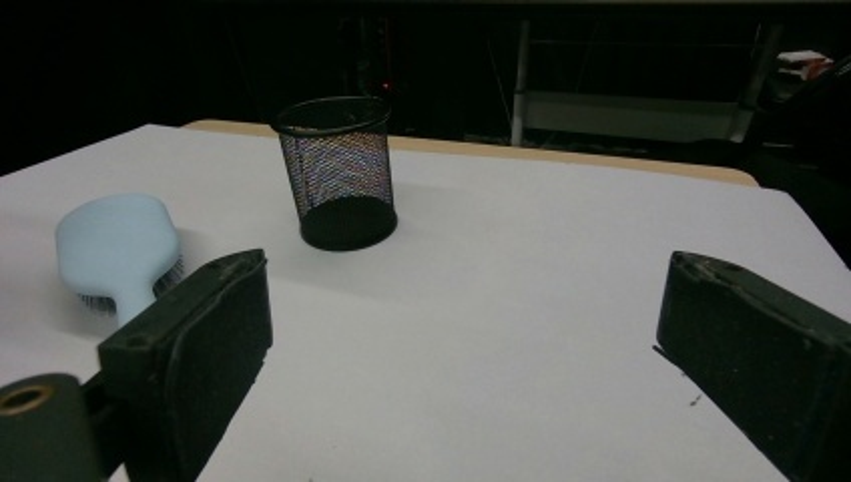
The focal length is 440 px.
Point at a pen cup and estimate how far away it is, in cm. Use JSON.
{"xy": [338, 171], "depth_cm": 31.0}
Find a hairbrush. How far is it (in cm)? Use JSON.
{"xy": [123, 252], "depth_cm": 28.6}
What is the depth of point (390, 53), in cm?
186.1
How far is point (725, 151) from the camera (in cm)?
104.6
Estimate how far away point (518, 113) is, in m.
1.703
